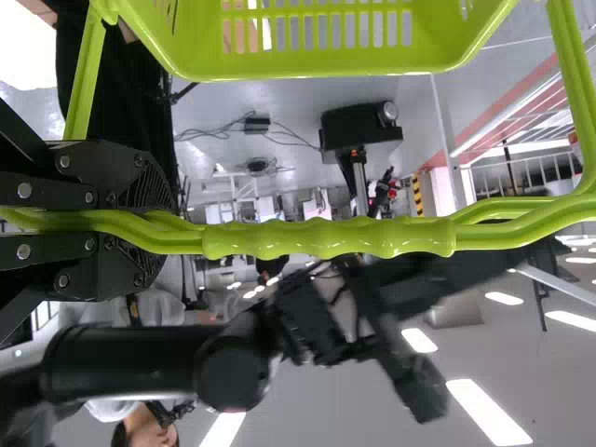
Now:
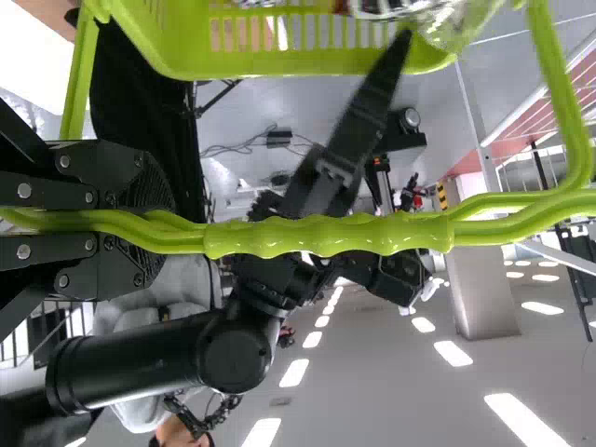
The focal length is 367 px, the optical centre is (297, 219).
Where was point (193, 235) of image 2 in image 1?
moved
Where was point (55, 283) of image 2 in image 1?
on the gripper
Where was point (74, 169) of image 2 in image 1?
on the gripper
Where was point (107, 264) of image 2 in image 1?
on the gripper
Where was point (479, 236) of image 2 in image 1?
moved
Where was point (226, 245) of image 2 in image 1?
moved
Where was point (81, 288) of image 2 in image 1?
on the gripper
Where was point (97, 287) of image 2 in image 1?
on the gripper
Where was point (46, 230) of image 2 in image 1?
on the gripper
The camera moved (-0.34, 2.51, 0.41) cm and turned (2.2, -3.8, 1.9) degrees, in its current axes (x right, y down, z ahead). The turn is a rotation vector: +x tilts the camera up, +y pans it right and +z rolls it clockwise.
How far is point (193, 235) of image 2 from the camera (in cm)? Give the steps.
Same point in image 1: it moved, so can't triangulate
Estimated depth ≈ 14.7 cm
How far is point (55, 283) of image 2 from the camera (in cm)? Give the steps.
Same point in image 1: it moves with the camera, so can't triangulate
Estimated depth ≈ 13.4 cm
